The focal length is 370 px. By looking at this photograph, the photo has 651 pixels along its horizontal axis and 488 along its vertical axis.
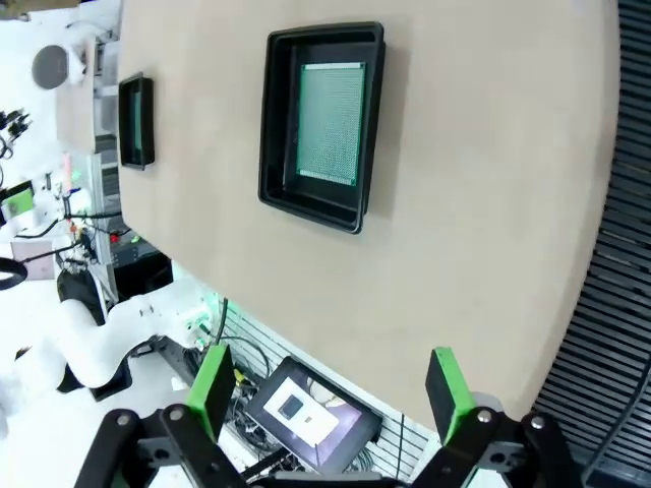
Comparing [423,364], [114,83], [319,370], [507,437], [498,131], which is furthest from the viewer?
[114,83]

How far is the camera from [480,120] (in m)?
0.254

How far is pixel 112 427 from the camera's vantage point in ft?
0.274

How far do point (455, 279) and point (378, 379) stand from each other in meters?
0.160

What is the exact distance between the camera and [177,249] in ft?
2.142

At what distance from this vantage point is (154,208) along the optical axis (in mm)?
685

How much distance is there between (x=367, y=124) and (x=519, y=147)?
0.125 meters

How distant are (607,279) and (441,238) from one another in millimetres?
146

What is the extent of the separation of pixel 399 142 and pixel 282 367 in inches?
21.57

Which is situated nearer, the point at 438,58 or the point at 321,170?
the point at 438,58

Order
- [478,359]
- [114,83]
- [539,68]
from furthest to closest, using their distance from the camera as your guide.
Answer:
[114,83]
[478,359]
[539,68]

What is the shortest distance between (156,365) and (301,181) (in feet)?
11.146

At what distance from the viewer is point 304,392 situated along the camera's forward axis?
671 mm

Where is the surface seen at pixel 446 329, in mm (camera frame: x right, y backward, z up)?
(114, -324, -70)

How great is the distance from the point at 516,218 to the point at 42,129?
3328 millimetres

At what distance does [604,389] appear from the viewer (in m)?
0.210

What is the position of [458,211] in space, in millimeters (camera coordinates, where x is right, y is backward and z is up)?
(111, -289, 36)

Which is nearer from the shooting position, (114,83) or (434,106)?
(434,106)

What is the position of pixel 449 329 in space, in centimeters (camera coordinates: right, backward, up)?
(11.6, -32.2, -7.0)

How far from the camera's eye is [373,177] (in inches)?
13.19

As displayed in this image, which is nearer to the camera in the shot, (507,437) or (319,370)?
(507,437)

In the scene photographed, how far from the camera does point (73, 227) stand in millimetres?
1717

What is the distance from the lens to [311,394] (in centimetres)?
66.3
